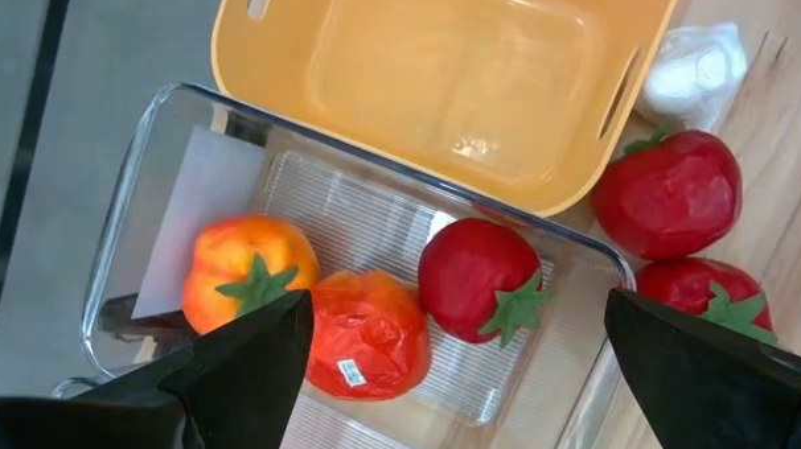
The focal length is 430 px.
**Question:** Splitting the image with a vertical line between the red tomato at (480, 280) and the orange-yellow tomato at (237, 264), is the orange-yellow tomato at (237, 264) in the left or right part?
**Answer:** Left.

**Question:** Scanning the picture right to left like Arabic text, which would you reach first, the red tomato at (480, 280) or the sticker at (352, 373)?
**Answer:** The red tomato.

**Question:** After turning this image 90 degrees to the right, is the orange-yellow tomato at (237, 264) in the bottom or top half?
**Answer:** Top.

**Question:** Looking from the bottom of the picture upward, is the sticker at (352, 373) seen earlier than the orange-yellow tomato at (237, 264)?
**Answer:** Yes.

